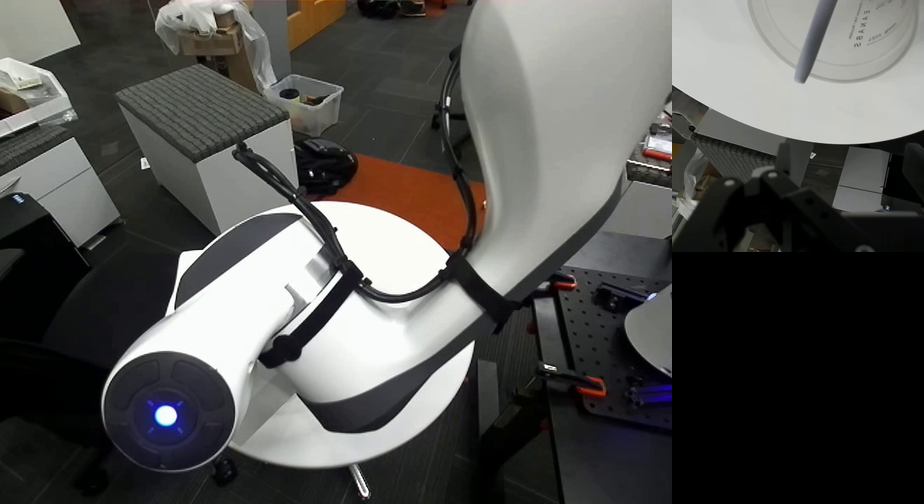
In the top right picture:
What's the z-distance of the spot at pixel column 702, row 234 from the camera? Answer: 84 mm
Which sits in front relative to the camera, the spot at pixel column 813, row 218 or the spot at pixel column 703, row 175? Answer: the spot at pixel column 813, row 218
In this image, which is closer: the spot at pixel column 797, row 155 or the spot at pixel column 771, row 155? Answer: the spot at pixel column 771, row 155
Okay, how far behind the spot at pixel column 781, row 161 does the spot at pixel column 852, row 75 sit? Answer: 33 mm
